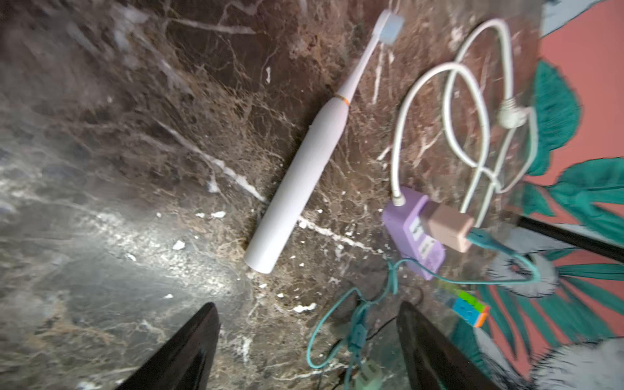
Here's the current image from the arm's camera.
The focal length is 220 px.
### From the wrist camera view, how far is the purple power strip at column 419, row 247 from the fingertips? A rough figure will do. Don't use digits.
twenty-four centimetres

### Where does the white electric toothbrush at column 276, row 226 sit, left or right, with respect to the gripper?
left

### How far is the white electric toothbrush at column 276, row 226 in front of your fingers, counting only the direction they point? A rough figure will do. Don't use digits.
seven centimetres

